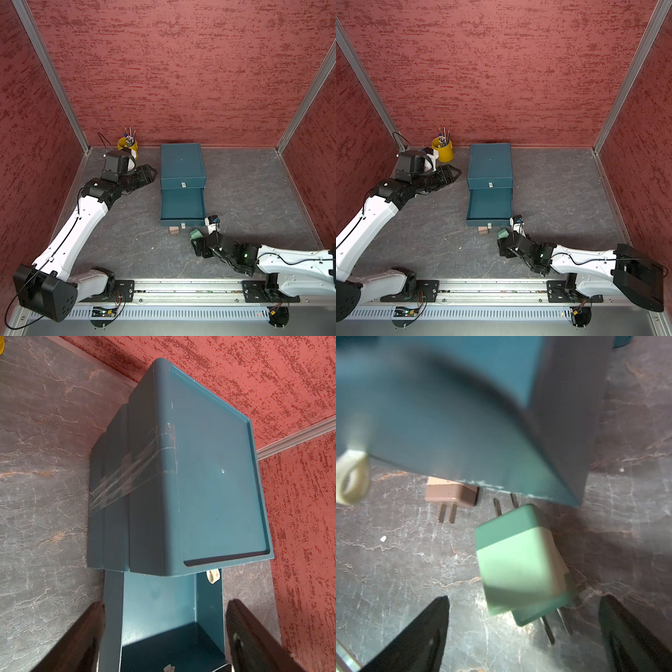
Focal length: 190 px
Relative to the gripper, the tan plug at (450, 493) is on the left.
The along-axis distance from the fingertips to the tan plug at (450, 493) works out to 3 in.
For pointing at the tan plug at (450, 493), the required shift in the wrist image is up.
